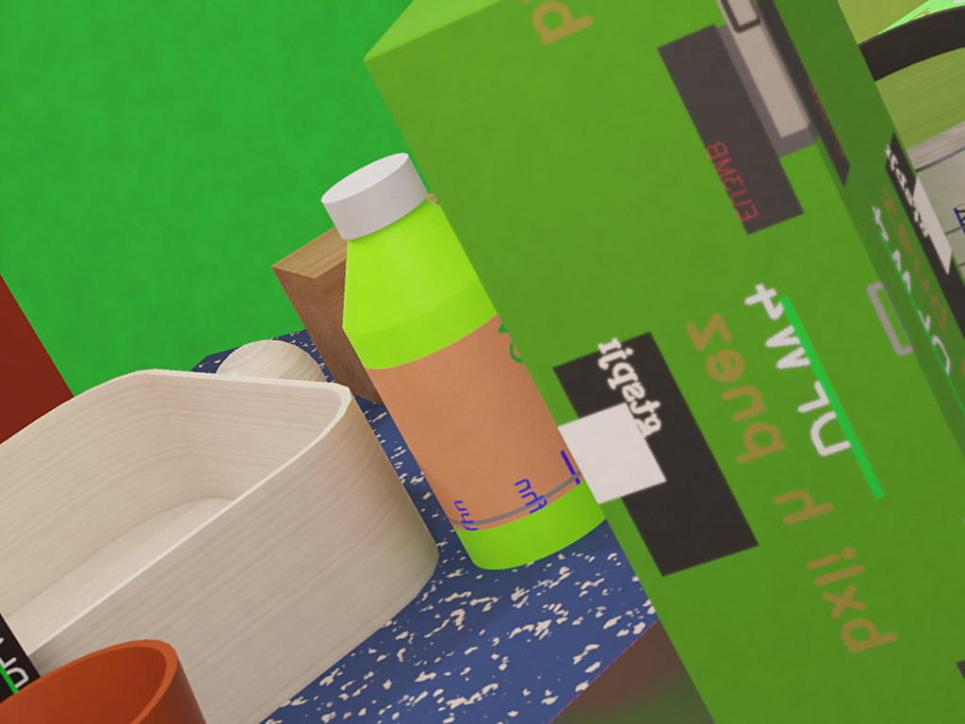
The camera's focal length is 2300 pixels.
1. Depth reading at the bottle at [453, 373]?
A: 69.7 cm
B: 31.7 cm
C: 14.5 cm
A
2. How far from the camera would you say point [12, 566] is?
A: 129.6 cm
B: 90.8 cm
B
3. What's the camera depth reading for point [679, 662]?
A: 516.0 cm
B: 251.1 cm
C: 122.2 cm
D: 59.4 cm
D
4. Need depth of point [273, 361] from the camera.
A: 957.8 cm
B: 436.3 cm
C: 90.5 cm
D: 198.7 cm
C
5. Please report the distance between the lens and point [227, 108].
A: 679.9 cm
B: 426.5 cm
B
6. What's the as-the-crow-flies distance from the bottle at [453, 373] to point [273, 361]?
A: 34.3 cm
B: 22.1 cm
B
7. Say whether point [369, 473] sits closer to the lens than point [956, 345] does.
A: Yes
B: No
B
